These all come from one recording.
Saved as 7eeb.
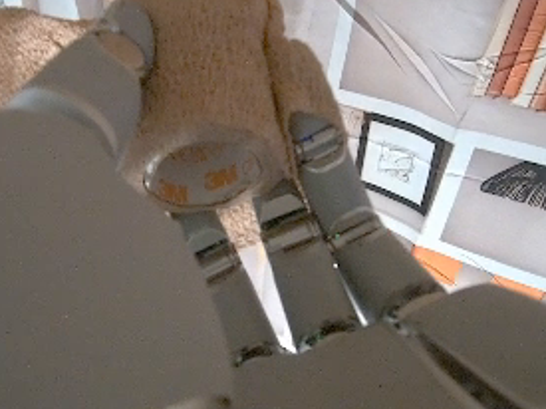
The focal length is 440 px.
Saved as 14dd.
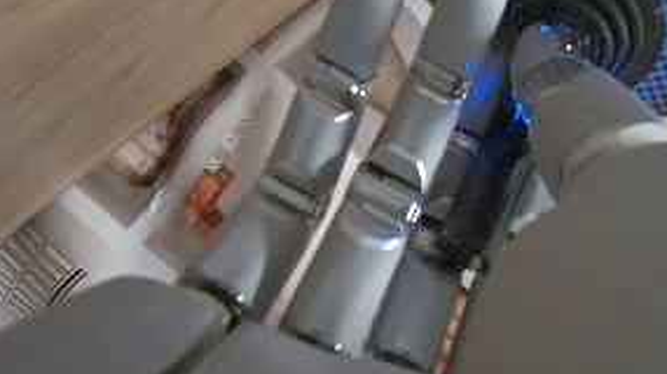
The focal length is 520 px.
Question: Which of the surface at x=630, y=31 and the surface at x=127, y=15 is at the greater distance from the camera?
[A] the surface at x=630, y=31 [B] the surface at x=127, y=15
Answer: B

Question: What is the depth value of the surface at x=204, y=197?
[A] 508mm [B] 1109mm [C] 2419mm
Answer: A

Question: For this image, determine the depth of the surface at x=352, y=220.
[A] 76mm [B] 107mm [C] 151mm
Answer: B

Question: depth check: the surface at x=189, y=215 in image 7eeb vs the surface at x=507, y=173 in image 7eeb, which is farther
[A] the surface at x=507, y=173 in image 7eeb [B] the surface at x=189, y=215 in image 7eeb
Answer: A

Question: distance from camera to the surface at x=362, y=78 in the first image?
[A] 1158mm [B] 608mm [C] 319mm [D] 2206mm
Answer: B

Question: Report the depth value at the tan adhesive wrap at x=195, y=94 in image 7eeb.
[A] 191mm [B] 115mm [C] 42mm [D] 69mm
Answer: B

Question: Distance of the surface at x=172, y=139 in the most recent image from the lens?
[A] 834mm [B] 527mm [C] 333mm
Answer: B

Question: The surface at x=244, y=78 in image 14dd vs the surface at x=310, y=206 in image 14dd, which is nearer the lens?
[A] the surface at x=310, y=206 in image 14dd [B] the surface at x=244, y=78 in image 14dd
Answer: A

